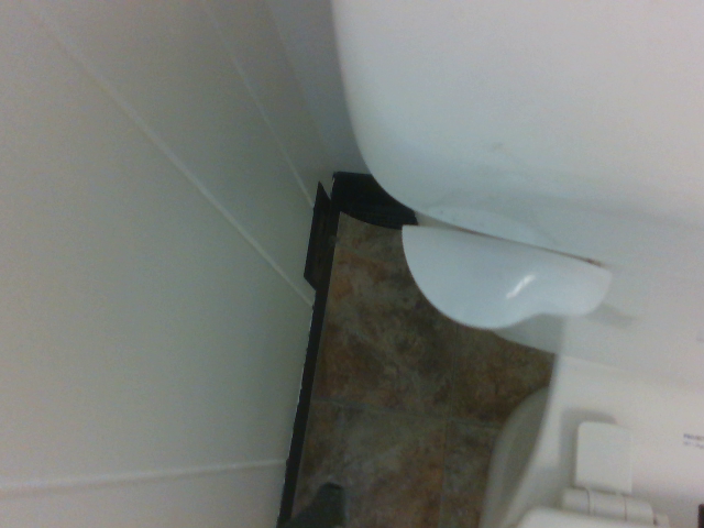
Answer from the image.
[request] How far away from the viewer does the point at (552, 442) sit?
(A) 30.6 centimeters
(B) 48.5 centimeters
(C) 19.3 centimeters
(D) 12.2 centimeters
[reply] (B)
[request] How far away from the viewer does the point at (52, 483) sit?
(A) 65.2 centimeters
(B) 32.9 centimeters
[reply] (B)
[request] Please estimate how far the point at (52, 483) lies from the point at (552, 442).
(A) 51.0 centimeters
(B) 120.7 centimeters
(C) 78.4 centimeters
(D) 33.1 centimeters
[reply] (D)
